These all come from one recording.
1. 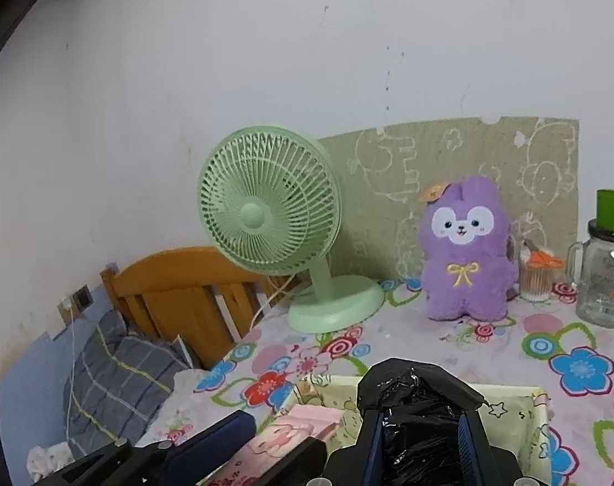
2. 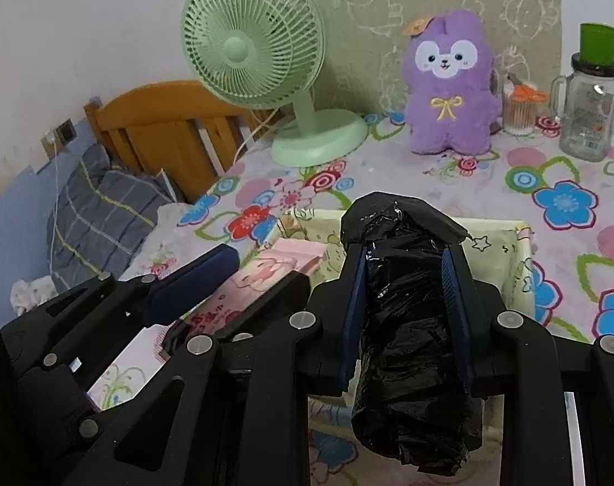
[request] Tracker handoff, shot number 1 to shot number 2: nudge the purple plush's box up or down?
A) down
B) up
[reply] B)
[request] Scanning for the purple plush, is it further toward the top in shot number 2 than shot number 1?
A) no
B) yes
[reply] B)
